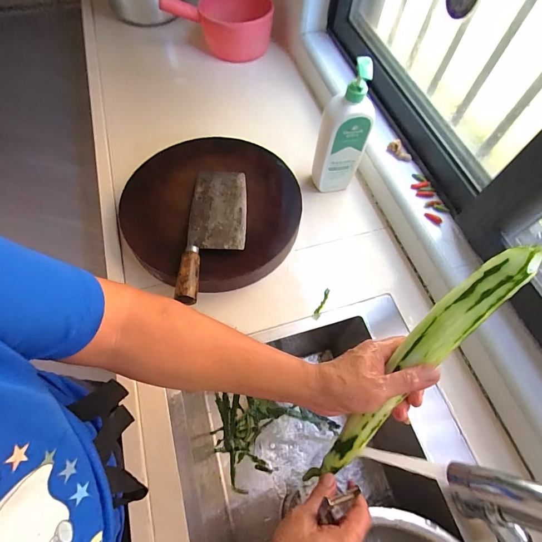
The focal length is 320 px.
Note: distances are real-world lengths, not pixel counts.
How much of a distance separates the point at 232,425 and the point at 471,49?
93.6 cm

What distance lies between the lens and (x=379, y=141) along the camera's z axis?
709 millimetres

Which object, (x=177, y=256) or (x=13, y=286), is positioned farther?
(x=177, y=256)

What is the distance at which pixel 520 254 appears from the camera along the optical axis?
0.975ft

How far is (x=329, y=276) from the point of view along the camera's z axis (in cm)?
63.8

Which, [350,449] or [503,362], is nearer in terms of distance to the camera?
[350,449]

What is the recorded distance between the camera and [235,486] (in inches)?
25.21

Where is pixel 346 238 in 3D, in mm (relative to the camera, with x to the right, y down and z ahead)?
(164, -70, 683)

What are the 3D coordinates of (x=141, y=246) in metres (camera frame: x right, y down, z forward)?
(-0.241, -0.046, 0.586)

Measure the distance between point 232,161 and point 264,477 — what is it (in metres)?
0.674

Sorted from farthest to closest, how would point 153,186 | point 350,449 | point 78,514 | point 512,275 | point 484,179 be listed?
1. point 153,186
2. point 484,179
3. point 350,449
4. point 512,275
5. point 78,514

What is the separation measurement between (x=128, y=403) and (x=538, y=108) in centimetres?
84.8

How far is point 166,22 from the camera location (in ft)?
3.008

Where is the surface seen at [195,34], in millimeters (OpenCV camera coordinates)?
(-214, -671, 895)

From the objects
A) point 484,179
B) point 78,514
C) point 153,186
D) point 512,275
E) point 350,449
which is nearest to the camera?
point 78,514

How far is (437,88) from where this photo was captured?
2.406 feet

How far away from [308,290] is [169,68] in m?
0.978

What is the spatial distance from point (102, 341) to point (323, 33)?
985 mm

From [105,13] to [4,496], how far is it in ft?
4.405

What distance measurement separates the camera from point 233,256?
1.884 feet

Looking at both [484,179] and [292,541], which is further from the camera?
[484,179]

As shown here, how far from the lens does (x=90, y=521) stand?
0.268 metres

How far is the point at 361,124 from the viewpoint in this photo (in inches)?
22.69
